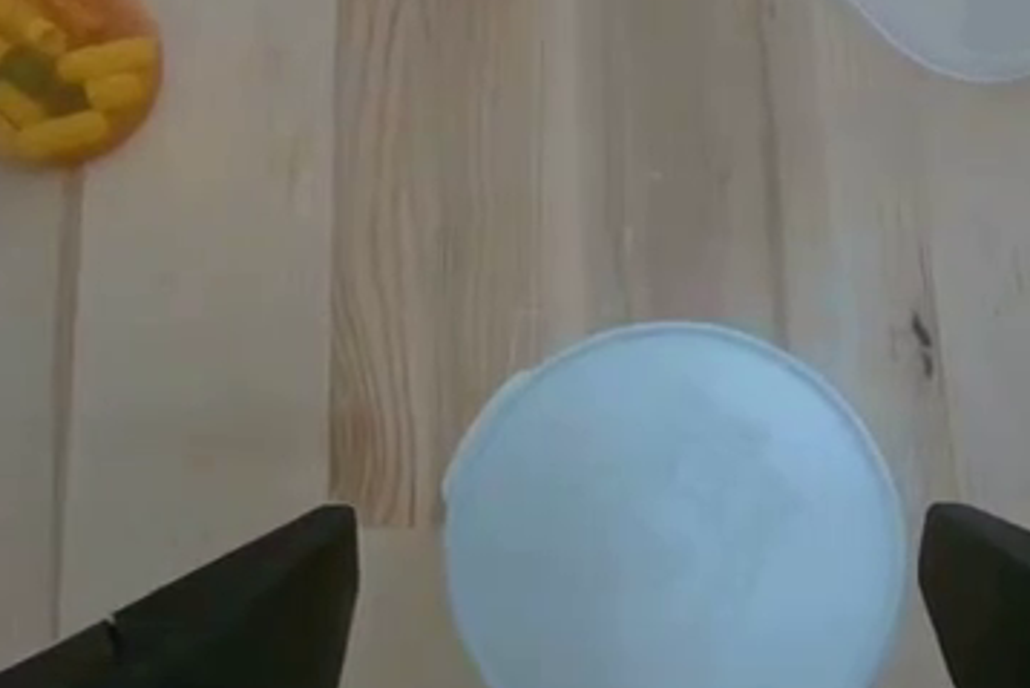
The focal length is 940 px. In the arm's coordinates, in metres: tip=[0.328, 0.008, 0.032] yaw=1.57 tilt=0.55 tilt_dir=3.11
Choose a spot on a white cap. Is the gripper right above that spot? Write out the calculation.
White cap: pixel (680, 545)
Spot straight below the gripper: (643, 537)
Offset right in the image: about 0.001 m
Offset up in the image: about -0.001 m
Image right, in the arm's axes = (cos(yaw), sin(yaw)) = (cos(1.57), sin(1.57)) = (0.001, 1.000)
Image up, in the arm's axes = (-sin(yaw), cos(yaw)) = (-1.000, 0.001)
Move = offset right * image right + offset up * image up = 0.001 * (0.001, 1.000) + (-0.001) * (-1.000, 0.001) = (0.001, 0.001) m
Target = tip + move = (0.328, 0.008) + (0.001, 0.001) = (0.329, 0.009) m
Distance to move = sqrt(0.001^2 + 0.001^2) = 0.001 m
Lined up (within 0.02 m)? 0.001 < 0.02, so yes
